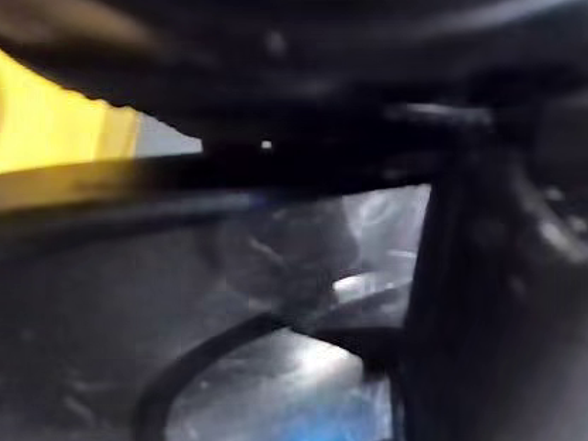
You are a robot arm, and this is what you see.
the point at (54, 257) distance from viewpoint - 2.7 inches
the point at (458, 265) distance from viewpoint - 2.1 inches
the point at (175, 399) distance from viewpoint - 3.1 inches
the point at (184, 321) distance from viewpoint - 3.0 inches
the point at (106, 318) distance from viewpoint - 2.8 inches
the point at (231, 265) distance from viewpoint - 3.0 inches
